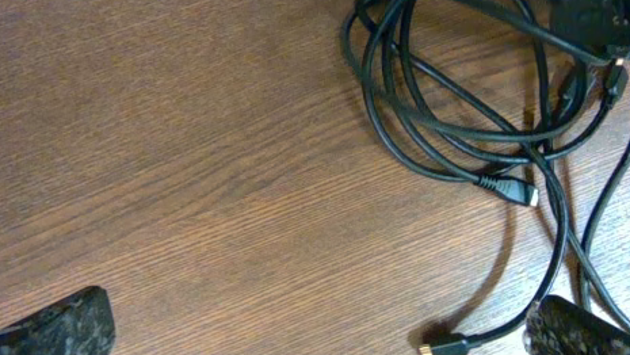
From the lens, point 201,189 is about 10.2 in away.
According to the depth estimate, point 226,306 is 10.2 in from the camera.
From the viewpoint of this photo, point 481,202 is 10.7 in away.
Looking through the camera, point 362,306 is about 10.4 in away.
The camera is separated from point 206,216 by 10.2 in.
